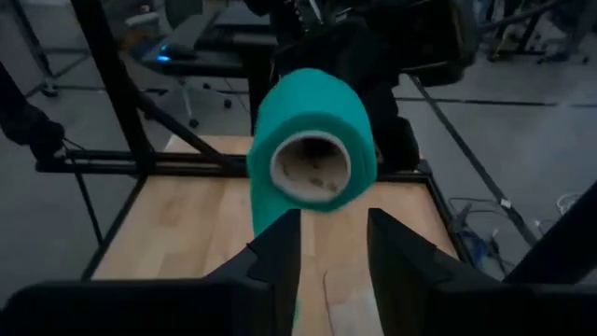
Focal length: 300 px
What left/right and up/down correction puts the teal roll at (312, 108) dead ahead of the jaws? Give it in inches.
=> left 0.3 in, up 1.5 in
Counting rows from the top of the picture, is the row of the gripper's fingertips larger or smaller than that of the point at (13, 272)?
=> smaller
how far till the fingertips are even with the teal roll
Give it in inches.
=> 0.7 in
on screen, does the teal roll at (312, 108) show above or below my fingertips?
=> above
